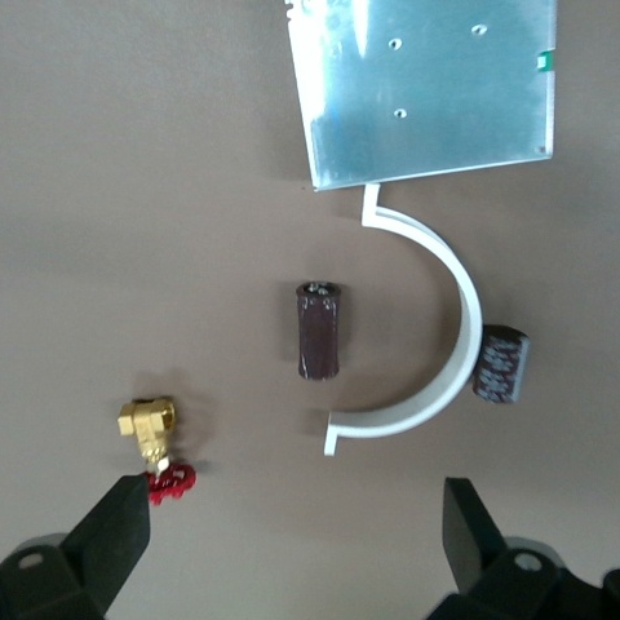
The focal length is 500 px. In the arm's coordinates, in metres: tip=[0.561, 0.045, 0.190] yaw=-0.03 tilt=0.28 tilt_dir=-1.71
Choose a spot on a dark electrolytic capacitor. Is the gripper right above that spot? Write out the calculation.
Dark electrolytic capacitor: pixel (318, 297)
Where the gripper would land: (317, 317)
Offset right in the image ≈ 0.001 m
Offset up in the image ≈ 0.013 m
Image right, in the arm's axes = (cos(yaw), sin(yaw)) = (cos(-0.03), sin(-0.03)) = (1.000, -0.030)
Image up, in the arm's axes = (-sin(yaw), cos(yaw)) = (0.030, 1.000)
Move = offset right · image right + offset up · image up = 0.001 · (1.000, -0.030) + 0.013 · (0.030, 1.000) = (0.001, 0.013) m
Target = tip + move = (0.561, 0.045) + (0.001, 0.013) = (0.562, 0.058) m
Length of the move = √(0.001² + 0.013²) = 0.013 m
Lined up (within 0.02 m)? 0.013 < 0.02, so yes
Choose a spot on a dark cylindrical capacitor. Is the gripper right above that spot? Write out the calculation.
Dark cylindrical capacitor: pixel (505, 345)
Where the gripper would land: (317, 317)
Offset right in the image ≈ 0.122 m
Offset up in the image ≈ -0.021 m
Image right, in the arm's axes = (cos(yaw), sin(yaw)) = (cos(-0.03), sin(-0.03)) = (1.000, -0.030)
Image up, in the arm's axes = (-sin(yaw), cos(yaw)) = (0.030, 1.000)
Move = offset right · image right + offset up · image up = 0.122 · (1.000, -0.030) + (-0.021) · (0.030, 1.000) = (0.121, -0.025) m
Target = tip + move = (0.561, 0.045) + (0.121, -0.025) = (0.682, 0.020) m
Length of the move = √(0.121² + (-0.025)²) = 0.124 m
Lined up (within 0.02 m)? 0.124 ≥ 0.02, so no
